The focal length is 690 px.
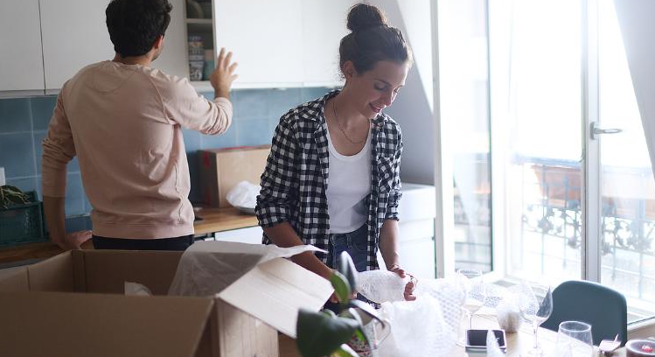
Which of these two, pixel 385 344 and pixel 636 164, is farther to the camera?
pixel 636 164

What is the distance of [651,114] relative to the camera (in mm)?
2613

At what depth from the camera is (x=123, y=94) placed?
1941 millimetres

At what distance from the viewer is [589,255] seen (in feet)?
10.2

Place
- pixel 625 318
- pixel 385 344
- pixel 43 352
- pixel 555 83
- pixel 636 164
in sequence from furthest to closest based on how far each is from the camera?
1. pixel 555 83
2. pixel 636 164
3. pixel 625 318
4. pixel 385 344
5. pixel 43 352

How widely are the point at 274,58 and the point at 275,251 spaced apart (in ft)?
7.20

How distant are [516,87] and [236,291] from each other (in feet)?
12.7

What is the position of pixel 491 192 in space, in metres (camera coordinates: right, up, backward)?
(0.90, -0.07, -3.79)

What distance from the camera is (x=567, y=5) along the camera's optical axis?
4.17 metres

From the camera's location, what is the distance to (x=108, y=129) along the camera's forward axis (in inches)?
77.2

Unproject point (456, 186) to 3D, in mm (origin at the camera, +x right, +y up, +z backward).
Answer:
(685, -44, -3679)

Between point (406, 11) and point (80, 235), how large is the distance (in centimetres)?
190

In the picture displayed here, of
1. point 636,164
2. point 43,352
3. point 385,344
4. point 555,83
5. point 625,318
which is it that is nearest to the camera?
point 43,352

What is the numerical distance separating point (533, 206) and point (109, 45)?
2968mm

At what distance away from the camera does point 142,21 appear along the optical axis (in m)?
1.97

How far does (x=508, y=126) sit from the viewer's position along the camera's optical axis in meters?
4.64

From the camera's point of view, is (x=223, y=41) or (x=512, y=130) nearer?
(x=223, y=41)

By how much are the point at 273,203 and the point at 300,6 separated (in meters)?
1.78

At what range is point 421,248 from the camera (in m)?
3.57

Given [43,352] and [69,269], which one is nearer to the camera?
[43,352]

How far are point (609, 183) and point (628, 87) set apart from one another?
1.47 ft

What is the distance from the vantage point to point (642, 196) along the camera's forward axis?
3269 mm

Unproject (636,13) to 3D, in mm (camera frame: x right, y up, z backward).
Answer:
(1108, 592, -2467)
